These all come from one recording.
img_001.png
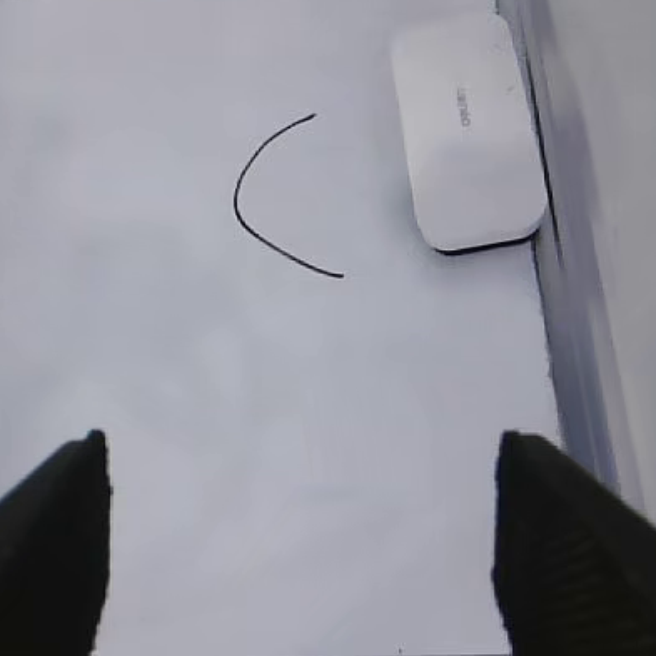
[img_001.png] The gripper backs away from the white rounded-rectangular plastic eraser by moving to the left.
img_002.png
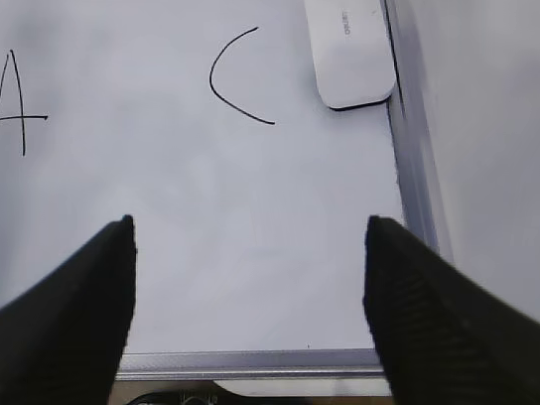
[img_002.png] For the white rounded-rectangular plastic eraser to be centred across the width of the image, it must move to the left.
